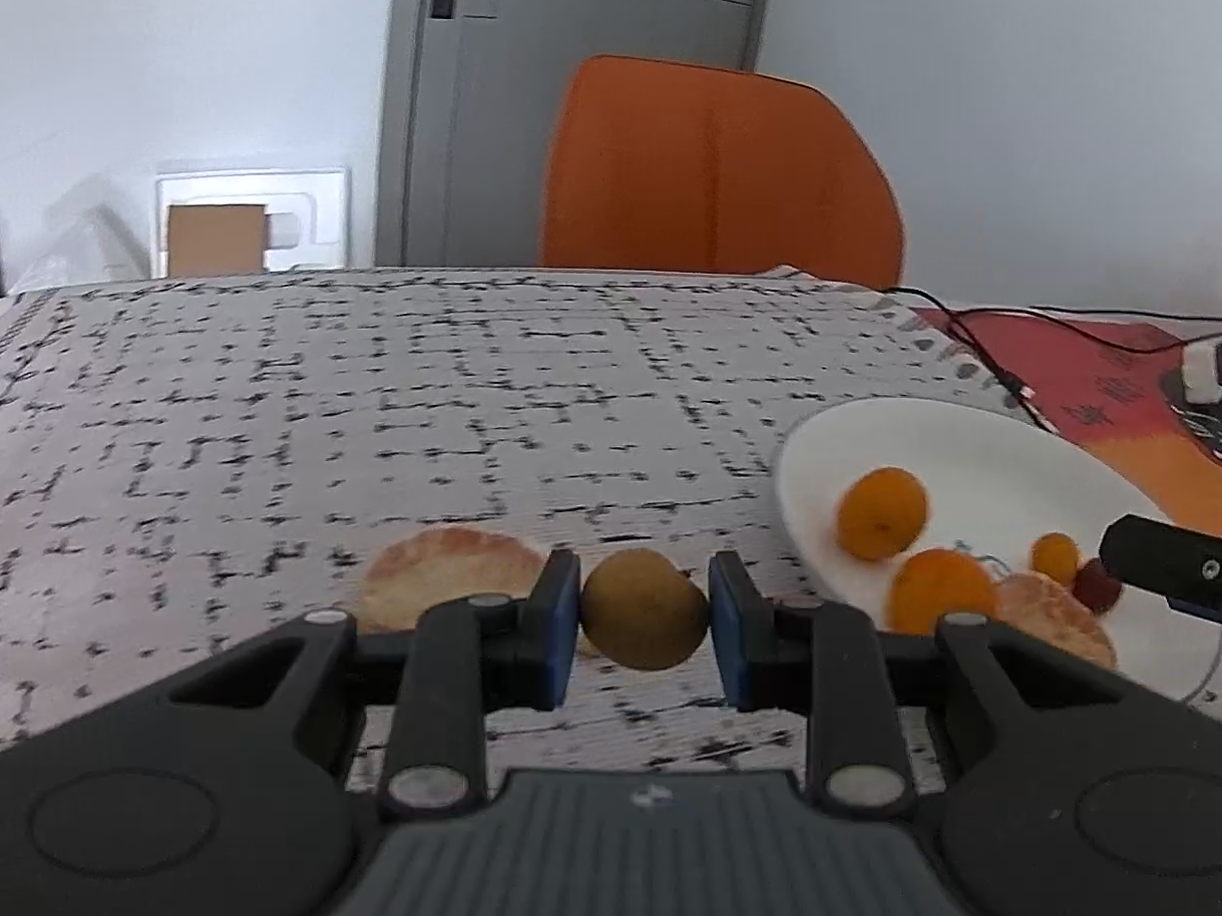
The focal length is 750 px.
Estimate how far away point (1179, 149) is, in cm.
74.2
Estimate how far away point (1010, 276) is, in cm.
105.7
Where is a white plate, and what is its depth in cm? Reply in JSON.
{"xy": [1003, 484], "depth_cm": 33.8}
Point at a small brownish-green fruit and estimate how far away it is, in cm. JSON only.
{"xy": [642, 610], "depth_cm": 12.8}
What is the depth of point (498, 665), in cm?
9.3
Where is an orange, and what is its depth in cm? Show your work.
Location: (881, 516)
Edges: (846, 550), (916, 479)
Size in pixels = sqrt((916 - 846)**2 + (550 - 479)**2) = 100 px
True size ~ 3.9 cm
Depth = focal length * true size / size in pixels = 750 * 3.9 / 100 = 29.2 cm
